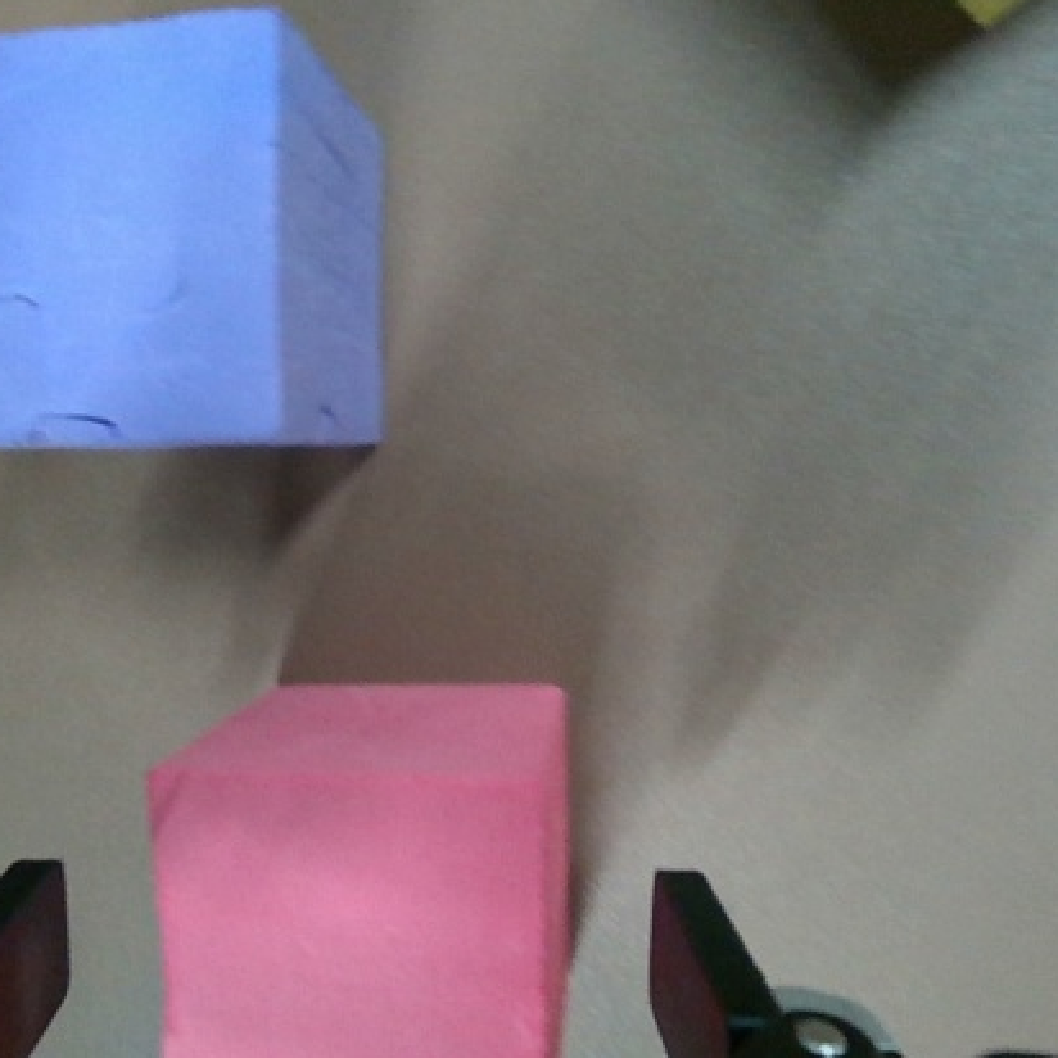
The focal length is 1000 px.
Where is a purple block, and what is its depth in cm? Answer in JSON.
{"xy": [139, 232], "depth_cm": 14.5}
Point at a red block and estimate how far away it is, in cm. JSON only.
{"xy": [368, 933], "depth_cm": 14.4}
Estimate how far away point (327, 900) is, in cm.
14.5
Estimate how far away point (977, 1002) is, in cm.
18.3
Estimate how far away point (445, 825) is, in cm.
14.1
